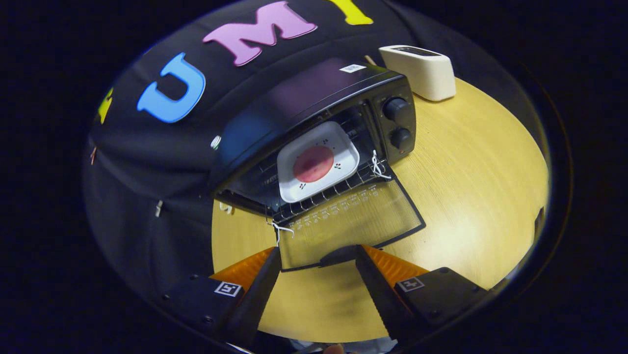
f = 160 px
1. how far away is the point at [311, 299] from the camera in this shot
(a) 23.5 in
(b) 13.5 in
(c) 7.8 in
(c)
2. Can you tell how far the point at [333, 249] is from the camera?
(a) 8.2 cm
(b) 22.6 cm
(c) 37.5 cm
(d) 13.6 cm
(b)
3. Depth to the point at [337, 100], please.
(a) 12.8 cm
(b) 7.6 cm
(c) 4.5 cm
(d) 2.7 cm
(a)
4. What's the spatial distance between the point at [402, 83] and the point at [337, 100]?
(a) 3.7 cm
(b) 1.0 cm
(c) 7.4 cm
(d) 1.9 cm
(c)
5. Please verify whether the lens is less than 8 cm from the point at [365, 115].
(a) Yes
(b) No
(b)
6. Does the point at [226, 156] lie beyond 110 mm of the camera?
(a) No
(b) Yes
(b)
